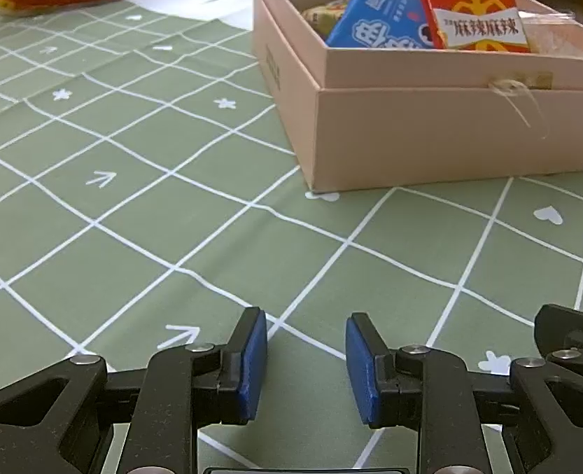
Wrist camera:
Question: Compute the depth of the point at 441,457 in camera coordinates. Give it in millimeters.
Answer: Around 67 mm.

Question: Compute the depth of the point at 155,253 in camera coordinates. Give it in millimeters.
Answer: Around 202 mm.

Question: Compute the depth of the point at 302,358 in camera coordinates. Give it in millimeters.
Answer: Around 167 mm.

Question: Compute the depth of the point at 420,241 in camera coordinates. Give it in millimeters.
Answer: Around 213 mm.

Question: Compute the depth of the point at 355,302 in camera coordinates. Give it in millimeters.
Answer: Around 187 mm.

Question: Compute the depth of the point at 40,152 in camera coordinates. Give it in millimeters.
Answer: Around 256 mm.

